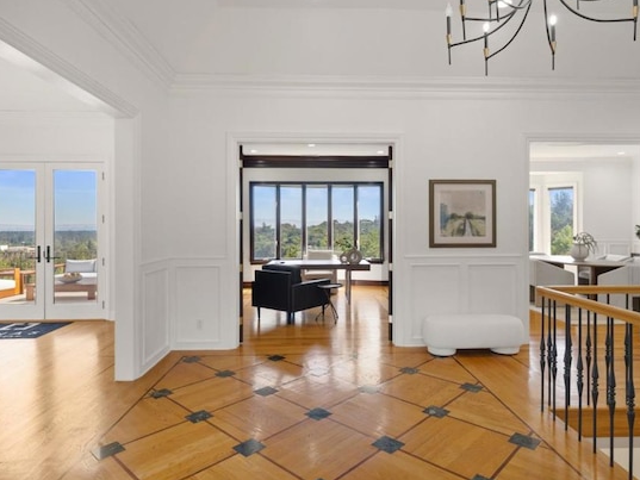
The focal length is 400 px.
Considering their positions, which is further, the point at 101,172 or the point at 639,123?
the point at 101,172

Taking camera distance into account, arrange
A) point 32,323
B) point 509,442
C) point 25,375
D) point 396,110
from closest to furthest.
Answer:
point 509,442 → point 25,375 → point 396,110 → point 32,323

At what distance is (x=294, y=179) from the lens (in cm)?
958

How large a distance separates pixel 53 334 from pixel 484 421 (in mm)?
5051

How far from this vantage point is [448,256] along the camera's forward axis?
14.6 ft

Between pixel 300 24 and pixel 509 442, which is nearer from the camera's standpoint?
pixel 509 442

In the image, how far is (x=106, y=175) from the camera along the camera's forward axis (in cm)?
580

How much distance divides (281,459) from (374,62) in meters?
3.72

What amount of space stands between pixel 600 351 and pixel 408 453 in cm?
314

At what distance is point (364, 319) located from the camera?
226 inches

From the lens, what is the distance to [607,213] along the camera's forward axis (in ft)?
28.0

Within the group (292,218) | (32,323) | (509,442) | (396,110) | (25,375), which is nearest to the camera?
(509,442)

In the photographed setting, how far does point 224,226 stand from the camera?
4397mm

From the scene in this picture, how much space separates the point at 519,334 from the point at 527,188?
1626 mm

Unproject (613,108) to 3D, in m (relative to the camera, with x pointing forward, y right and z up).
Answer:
(4.45, 3.35, 1.50)

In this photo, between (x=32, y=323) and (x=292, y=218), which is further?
(x=292, y=218)

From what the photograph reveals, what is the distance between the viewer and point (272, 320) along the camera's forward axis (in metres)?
5.74

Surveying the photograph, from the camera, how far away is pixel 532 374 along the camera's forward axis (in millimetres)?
3560

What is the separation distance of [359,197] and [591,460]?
787 centimetres

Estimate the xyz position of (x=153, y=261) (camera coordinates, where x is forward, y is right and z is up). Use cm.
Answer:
(388, -161, -21)

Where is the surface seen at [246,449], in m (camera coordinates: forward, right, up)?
(2.41, -0.45, -1.27)

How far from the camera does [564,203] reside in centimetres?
886

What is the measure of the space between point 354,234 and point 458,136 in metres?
5.43
